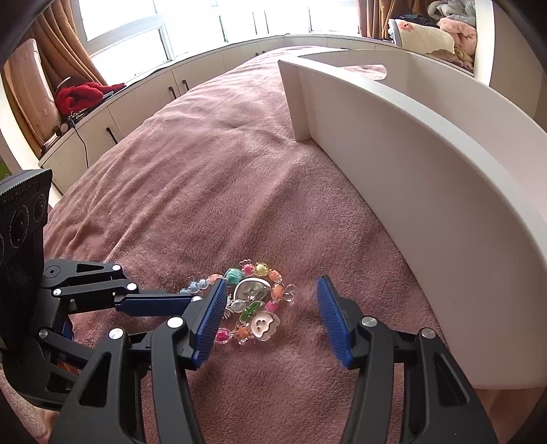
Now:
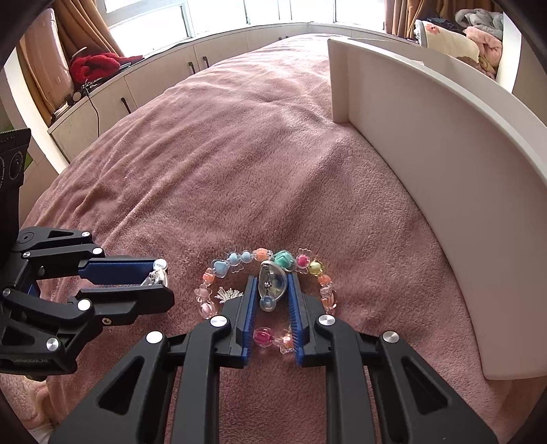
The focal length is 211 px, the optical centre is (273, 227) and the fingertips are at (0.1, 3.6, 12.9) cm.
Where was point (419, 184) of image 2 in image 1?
[375, 196]
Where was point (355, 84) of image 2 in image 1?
[309, 103]
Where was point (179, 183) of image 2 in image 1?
[154, 218]
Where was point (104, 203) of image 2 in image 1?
[93, 238]
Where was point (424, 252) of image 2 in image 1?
[384, 265]
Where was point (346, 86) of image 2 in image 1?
[303, 105]
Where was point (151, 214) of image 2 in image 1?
[132, 248]
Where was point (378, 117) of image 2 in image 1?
[332, 133]
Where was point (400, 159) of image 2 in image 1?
[355, 173]
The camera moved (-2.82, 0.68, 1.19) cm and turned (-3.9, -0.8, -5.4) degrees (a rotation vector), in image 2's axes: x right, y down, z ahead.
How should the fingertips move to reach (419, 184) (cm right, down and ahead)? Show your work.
Same point in image 1: (375, 196)
Lens distortion: too large to triangulate
Depth ~ 12.1 cm
Right of the camera ~ 10.5 cm
Down from the camera ~ -3.0 cm
Offset = (right, down, depth) - fingertips = (10.5, -3.0, 12.1) - (0.1, 3.6, 12.9) = (10.4, -6.6, -0.8) cm
Between the fingers? no
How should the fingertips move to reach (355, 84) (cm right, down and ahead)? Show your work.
Same point in image 1: (309, 103)
Lens distortion: too large to triangulate
Depth ~ 15.1 cm
Right of the camera ~ 7.6 cm
Down from the camera ~ -13.2 cm
Offset = (right, down, depth) - fingertips = (7.6, -13.2, 15.1) - (0.1, 3.6, 12.9) = (7.5, -16.8, 2.2) cm
Between the fingers? no
